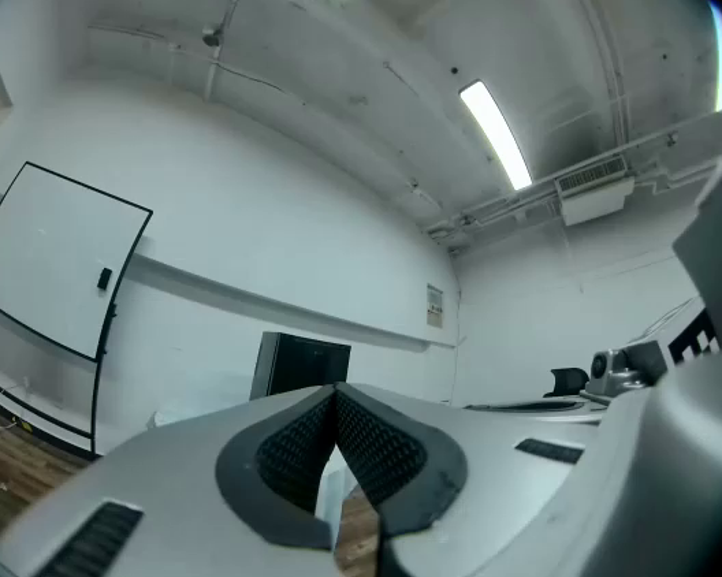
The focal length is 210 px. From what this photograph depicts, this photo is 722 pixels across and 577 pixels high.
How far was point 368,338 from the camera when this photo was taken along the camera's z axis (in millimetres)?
2034

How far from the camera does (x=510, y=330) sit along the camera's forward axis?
7.912 feet

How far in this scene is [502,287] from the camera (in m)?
2.659

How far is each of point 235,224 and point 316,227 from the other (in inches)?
26.73

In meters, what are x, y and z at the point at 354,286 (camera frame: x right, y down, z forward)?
(-0.055, -0.018, 1.885)

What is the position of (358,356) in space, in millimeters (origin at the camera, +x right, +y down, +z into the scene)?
(-14, 644, 1919)

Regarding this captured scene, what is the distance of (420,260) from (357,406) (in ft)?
9.046

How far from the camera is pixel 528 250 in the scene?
2.462 metres

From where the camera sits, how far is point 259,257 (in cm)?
135.6

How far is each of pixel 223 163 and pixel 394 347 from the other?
239.3cm

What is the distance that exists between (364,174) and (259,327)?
192.7 cm

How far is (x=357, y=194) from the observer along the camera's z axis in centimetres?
215.4

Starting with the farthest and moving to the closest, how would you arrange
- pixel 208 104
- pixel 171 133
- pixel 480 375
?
pixel 480 375, pixel 208 104, pixel 171 133

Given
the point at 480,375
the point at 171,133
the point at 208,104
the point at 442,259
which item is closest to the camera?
the point at 171,133

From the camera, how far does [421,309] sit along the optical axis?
2.503 metres

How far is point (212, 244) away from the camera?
115.2 centimetres

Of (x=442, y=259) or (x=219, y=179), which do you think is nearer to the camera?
(x=219, y=179)

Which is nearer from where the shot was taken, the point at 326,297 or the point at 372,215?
the point at 326,297

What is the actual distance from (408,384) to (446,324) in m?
1.037

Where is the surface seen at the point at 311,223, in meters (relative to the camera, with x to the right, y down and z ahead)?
(-0.427, -0.564, 1.695)

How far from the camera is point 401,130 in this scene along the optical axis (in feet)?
5.813

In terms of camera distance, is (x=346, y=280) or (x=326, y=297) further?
(x=346, y=280)

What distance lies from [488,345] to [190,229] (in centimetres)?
343.4
